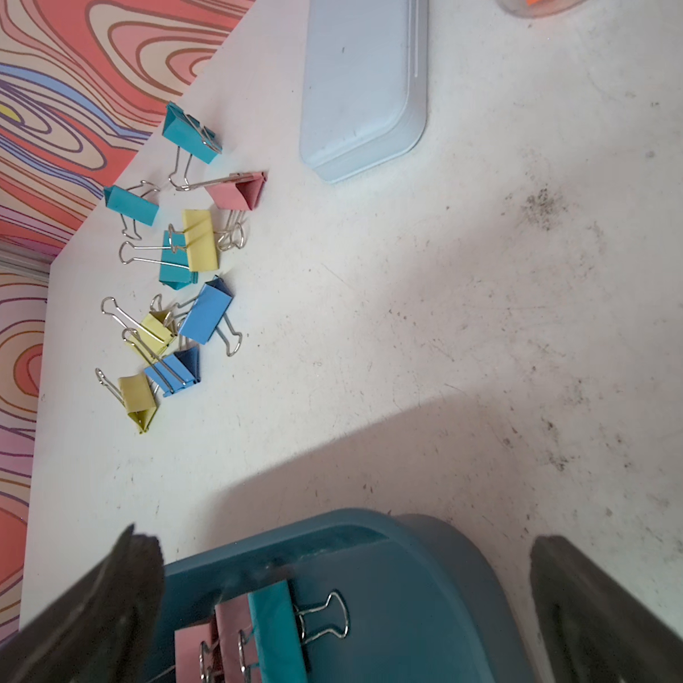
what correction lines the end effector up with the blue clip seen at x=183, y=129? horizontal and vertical left by 16.7 centimetres / up by 9.4 centimetres
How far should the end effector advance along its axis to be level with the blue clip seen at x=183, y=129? 35.4 centimetres
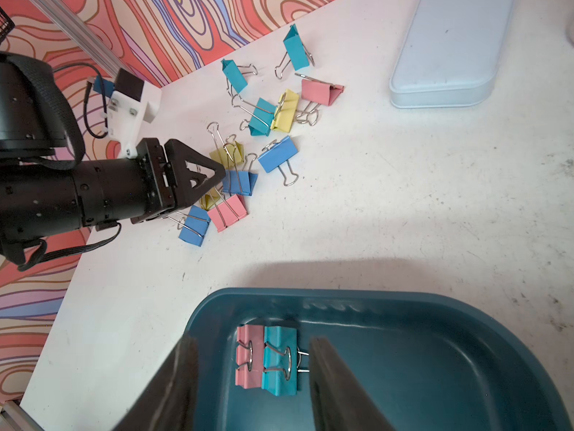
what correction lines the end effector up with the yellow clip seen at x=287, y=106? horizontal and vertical right by 4.0 centimetres / up by 5.9 centimetres
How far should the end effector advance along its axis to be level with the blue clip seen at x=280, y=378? 6.9 centimetres
